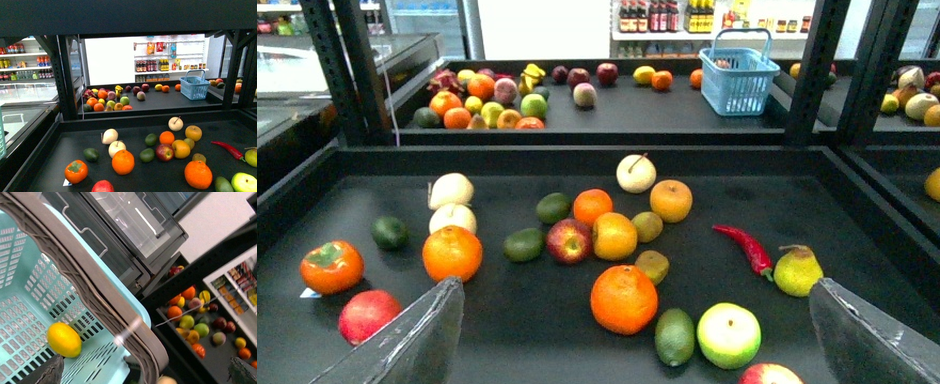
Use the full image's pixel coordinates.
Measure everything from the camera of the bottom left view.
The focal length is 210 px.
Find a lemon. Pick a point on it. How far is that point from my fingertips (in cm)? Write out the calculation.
Where the fingertips would meet: at (145, 362), depth ≈ 10.2 cm
Lemon: at (64, 339), depth ≈ 41.2 cm
Ahead = object depth - fingertip depth = 41.2 - 10.2 = 31.0 cm
Right of the fingertips ≈ -13.3 cm
Down from the fingertips ≈ 2.1 cm
Straight-line distance = √(ahead² + right² + down²) = √(31.0² + (-13.3)² + 2.1²) = 33.8 cm
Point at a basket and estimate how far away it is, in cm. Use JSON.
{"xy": [6, 279], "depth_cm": 40.9}
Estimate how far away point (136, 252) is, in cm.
90.2
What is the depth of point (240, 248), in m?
0.63
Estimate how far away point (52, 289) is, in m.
0.42
